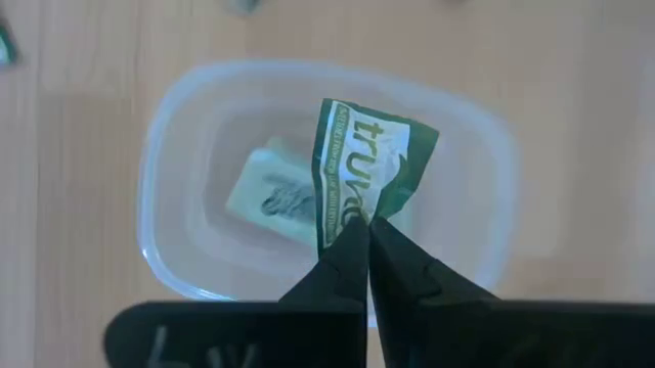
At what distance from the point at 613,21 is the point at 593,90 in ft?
0.128

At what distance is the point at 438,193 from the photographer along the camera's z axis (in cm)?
17.5

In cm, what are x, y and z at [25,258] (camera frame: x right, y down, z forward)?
(-13.9, 3.4, 15.2)

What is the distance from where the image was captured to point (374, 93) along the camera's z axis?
0.552 ft

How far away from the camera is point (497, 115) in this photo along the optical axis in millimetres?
178

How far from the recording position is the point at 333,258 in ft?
0.247

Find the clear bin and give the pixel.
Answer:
(169, 153)

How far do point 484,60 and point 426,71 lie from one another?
33 millimetres

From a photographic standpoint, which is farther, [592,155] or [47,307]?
[592,155]

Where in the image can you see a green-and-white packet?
(368, 153)

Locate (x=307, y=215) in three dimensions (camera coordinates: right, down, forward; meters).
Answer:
(-0.009, 0.014, 0.152)

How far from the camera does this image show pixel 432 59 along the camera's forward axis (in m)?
0.172

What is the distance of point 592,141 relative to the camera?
0.614 ft

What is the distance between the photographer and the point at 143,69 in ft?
0.504

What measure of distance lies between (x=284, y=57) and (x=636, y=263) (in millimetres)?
235

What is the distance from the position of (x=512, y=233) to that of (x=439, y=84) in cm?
9.2

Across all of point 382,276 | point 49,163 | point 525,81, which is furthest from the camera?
point 525,81

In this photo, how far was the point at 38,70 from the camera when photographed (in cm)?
14.8

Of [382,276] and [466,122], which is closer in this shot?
[382,276]
